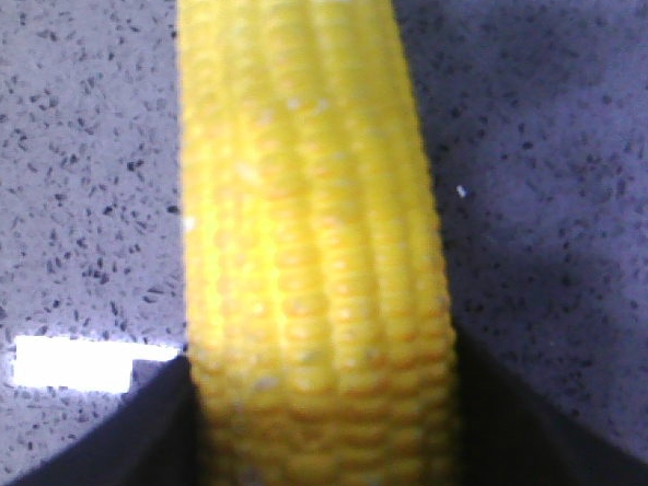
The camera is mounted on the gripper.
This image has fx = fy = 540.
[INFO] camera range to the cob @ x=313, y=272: 7.9 cm
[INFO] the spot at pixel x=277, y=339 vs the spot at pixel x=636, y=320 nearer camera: the spot at pixel x=277, y=339
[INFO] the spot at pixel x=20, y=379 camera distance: 13.2 cm
